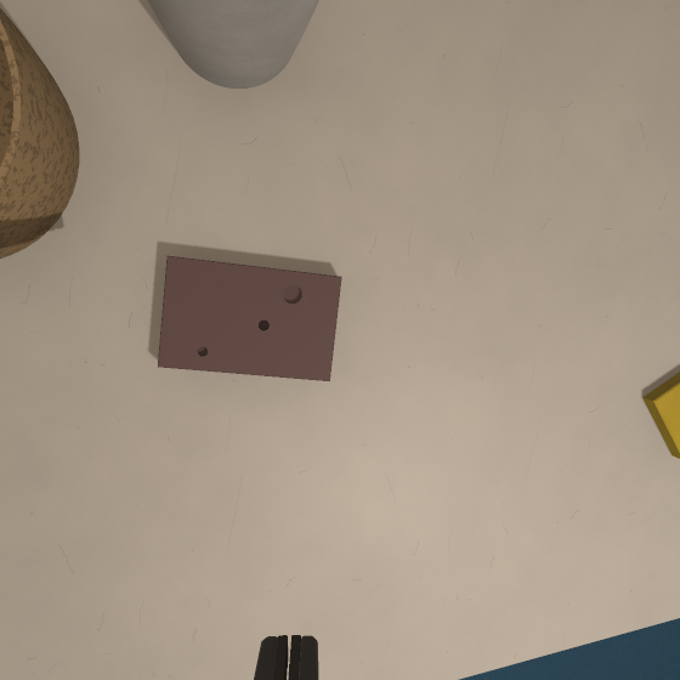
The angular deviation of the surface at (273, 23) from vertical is 3 deg.
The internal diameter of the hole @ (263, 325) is 6 mm.
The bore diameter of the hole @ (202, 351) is 5 mm.
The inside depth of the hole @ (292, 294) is 3 mm.
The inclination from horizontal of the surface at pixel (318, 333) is 0 deg.
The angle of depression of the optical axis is 78 deg.
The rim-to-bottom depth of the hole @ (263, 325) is 10 mm.
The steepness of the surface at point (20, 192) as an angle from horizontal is 89 deg.
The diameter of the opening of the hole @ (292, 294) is 10 mm.
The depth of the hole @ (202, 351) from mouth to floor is 4 mm.
